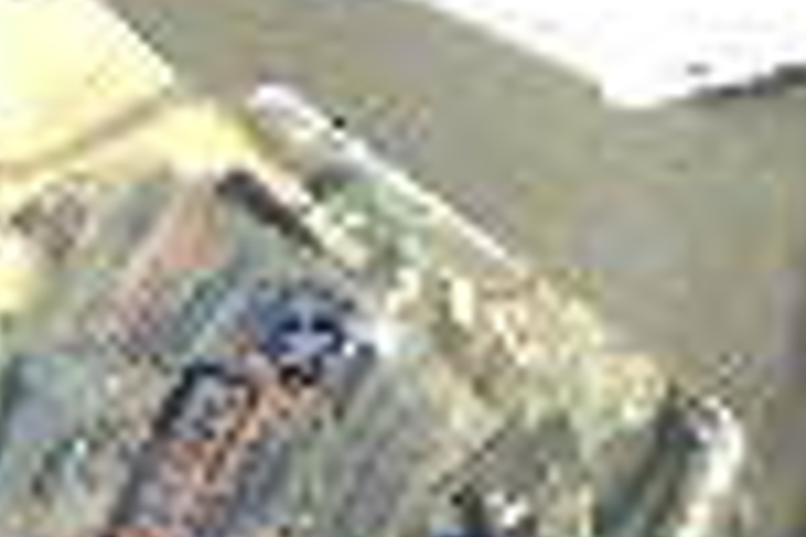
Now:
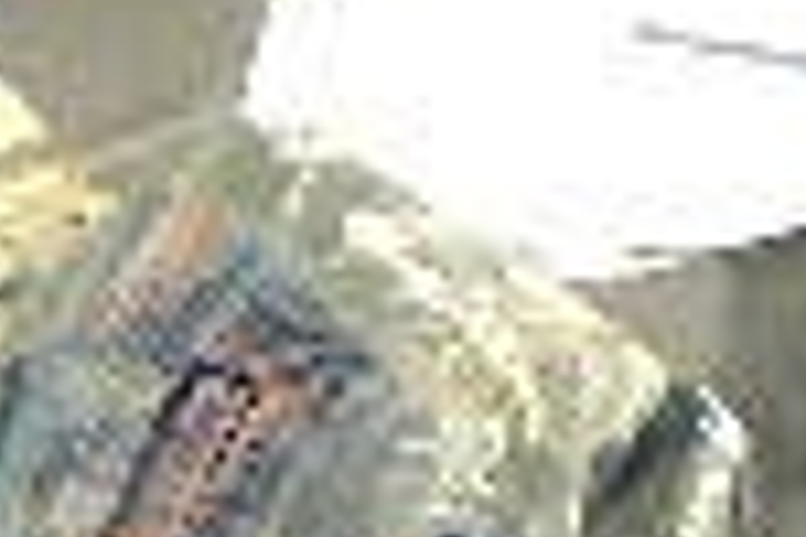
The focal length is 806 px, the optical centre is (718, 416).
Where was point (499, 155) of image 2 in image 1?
out of view
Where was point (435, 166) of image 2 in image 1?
out of view
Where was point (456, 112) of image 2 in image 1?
out of view
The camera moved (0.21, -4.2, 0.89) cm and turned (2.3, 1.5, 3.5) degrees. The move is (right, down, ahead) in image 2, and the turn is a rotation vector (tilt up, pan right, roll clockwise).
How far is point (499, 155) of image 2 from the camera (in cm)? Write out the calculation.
Match in image 1: out of view, so can't triangulate
Depth by eye ≈ 21.4 cm
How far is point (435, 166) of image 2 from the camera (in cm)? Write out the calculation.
Match in image 1: out of view, so can't triangulate
Depth by eye ≈ 22.9 cm
